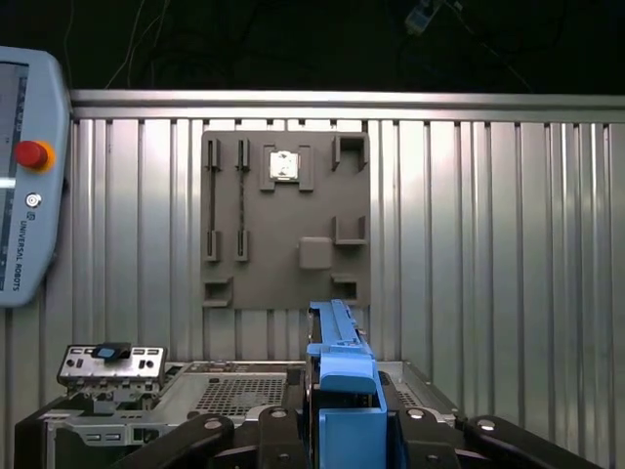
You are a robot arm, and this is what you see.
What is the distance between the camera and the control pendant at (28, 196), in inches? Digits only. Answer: 17.0
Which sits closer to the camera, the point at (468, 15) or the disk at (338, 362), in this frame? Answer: disk at (338, 362)
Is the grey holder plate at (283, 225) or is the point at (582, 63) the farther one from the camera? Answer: point at (582, 63)
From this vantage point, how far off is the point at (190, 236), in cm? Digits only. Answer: 47.2
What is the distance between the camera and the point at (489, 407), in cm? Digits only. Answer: 48.2
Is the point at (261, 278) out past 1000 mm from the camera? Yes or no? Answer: no
